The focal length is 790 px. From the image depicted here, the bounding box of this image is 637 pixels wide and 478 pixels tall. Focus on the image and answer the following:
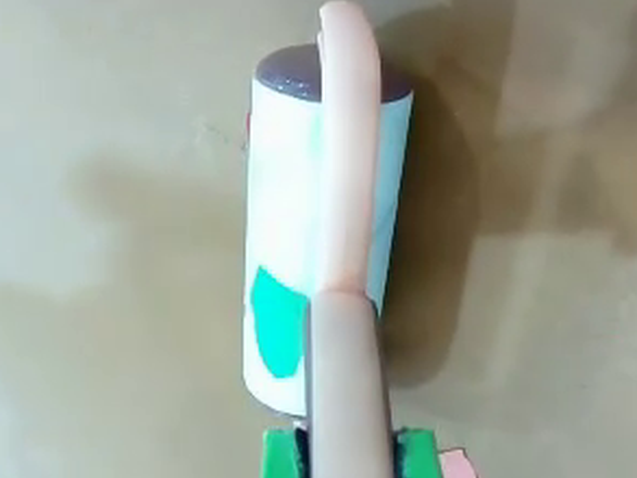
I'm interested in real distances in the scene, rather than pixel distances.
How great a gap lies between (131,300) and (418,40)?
18.8 centimetres

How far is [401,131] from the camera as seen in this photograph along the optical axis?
201 mm

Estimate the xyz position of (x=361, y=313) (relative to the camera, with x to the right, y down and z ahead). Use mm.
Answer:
(10, 17, 176)

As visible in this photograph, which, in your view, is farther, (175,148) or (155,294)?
(155,294)

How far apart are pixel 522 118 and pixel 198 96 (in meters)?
0.121

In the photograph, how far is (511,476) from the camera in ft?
0.770

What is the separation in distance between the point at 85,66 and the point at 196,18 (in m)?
0.071

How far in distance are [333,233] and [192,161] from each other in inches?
4.63

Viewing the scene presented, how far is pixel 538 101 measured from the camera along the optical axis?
19.3 centimetres

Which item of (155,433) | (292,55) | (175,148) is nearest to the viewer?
(292,55)

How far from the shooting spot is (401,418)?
0.257 metres

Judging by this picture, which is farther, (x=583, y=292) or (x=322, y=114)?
(x=583, y=292)

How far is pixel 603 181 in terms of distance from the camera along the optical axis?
7.38 inches

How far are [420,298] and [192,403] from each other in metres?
0.141

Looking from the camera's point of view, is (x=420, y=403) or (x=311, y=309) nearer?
(x=311, y=309)

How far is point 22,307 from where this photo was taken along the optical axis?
414 millimetres

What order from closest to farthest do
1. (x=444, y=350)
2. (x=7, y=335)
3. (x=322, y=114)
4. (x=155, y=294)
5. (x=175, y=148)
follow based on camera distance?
(x=322, y=114), (x=444, y=350), (x=175, y=148), (x=155, y=294), (x=7, y=335)

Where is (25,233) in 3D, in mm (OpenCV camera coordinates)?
(-150, -5, 385)

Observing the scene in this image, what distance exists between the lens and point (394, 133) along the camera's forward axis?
19.8cm

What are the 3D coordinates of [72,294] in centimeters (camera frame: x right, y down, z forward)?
(-12.1, 2.6, 37.3)

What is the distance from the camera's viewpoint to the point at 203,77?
0.876 ft

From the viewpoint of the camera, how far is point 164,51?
0.276 metres

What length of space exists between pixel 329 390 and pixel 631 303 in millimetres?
89
